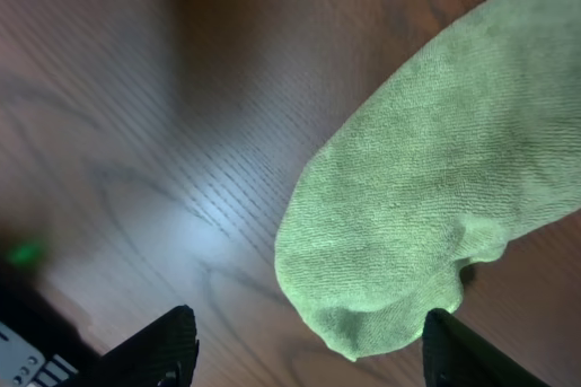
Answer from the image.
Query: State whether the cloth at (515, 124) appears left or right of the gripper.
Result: right
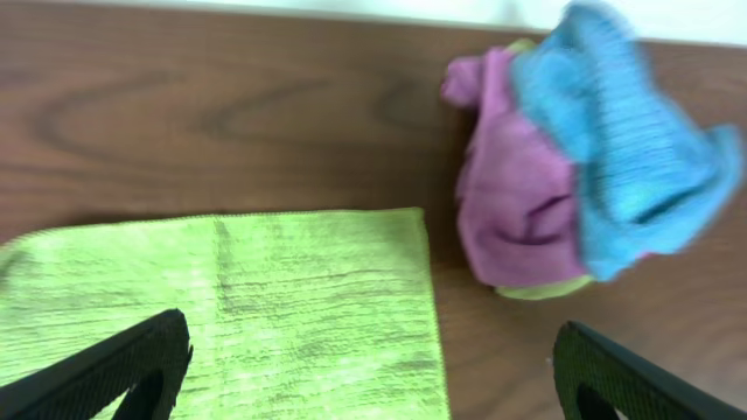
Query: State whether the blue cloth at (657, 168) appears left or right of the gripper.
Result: right
